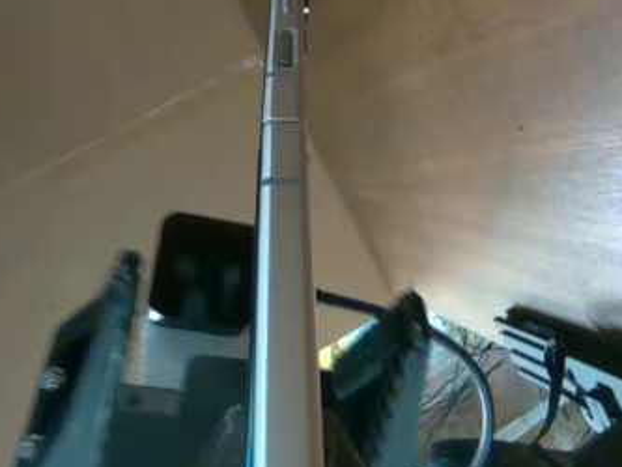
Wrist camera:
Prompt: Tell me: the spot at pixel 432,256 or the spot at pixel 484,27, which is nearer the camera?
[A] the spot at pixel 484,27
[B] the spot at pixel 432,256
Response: A

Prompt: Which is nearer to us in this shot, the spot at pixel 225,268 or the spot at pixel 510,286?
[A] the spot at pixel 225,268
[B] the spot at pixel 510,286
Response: A

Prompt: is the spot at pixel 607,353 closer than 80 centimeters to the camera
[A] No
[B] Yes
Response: B

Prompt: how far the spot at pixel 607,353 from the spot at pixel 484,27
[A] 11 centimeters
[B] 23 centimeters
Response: B

